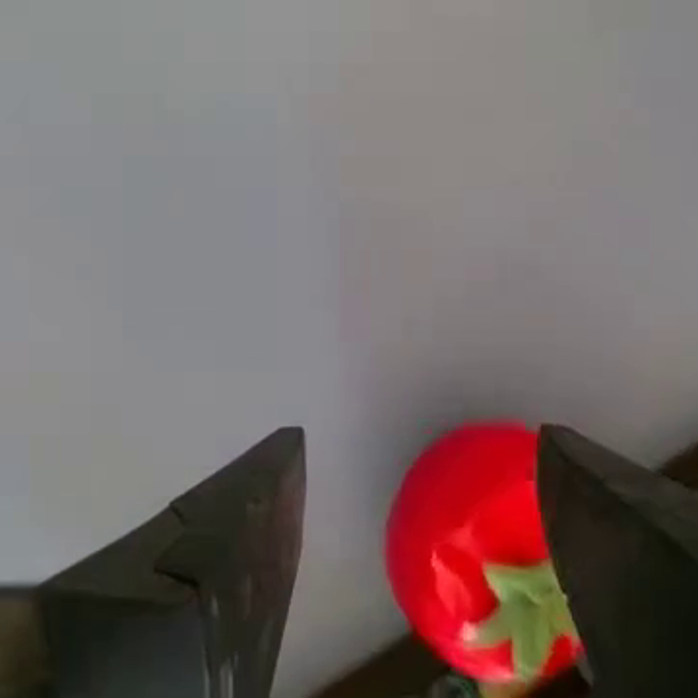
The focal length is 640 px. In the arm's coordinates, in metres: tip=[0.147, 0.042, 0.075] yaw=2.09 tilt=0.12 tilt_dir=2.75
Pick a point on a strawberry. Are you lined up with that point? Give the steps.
Strawberry: pixel (477, 534)
Going straight down, the gripper lands at: (380, 329)
Gap right in the image ≈ 0.018 m
Gap up in the image ≈ -0.038 m
Image right, in the arm's axes = (cos(yaw), sin(yaw)) = (cos(2.09), sin(2.09)) = (-0.496, 0.868)
Image up, in the arm's axes = (-sin(yaw), cos(yaw)) = (-0.868, -0.496)
Move = gap right · image right + gap up · image up = 0.018 · (-0.496, 0.868) + (-0.038) · (-0.868, -0.496) = (0.024, 0.034) m
Target = tip + move = (0.147, 0.042) + (0.024, 0.034) = (0.171, 0.076) m
Length of the move = √(0.024² + 0.034²) = 0.042 m
Lined up (within 0.02 m)? 0.042 ≥ 0.02, so no
